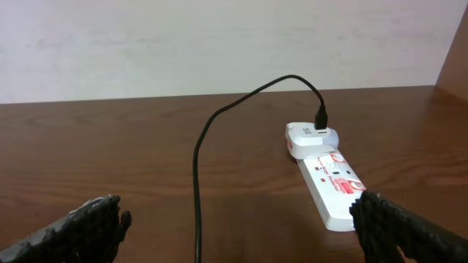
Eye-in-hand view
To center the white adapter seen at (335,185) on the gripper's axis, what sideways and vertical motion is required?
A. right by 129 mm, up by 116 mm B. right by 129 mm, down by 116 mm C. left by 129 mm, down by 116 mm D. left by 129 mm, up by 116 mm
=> B. right by 129 mm, down by 116 mm
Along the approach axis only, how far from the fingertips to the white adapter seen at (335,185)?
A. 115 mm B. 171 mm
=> B. 171 mm
